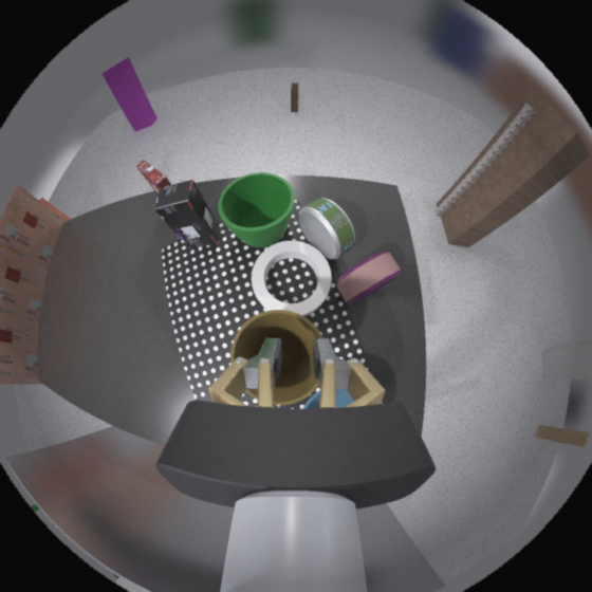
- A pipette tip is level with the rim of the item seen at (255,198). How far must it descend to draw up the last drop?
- Around 7 cm.
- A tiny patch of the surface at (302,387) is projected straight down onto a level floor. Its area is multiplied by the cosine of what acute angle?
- Around 83°.
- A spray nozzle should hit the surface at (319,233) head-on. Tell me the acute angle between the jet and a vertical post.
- Around 90°.
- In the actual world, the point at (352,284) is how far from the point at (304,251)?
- Around 9 cm.
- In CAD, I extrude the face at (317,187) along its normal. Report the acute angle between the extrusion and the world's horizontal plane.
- Around 90°.
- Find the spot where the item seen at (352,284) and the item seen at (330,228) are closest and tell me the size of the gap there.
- Around 3 cm.
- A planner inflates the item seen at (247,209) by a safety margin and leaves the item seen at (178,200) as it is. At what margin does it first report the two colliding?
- Around 2 cm.
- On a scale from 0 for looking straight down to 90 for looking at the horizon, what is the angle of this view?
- Around 13°.
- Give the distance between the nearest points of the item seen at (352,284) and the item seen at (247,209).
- Around 10 cm.
